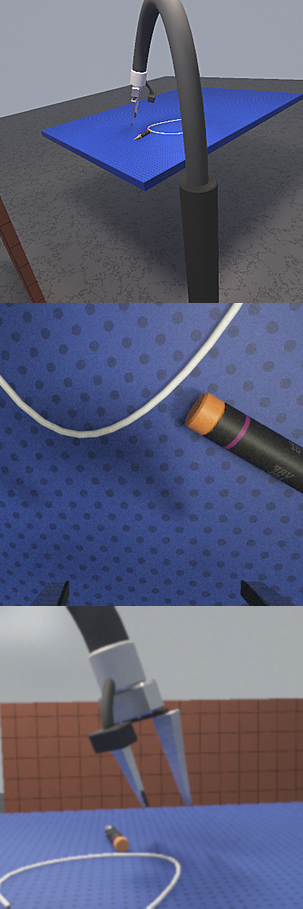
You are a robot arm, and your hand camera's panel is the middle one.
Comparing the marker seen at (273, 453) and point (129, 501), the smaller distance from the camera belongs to the marker seen at (273, 453).
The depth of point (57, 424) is 12.7 cm.
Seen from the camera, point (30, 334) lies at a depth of 11.4 cm.
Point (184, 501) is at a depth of 13.9 cm.
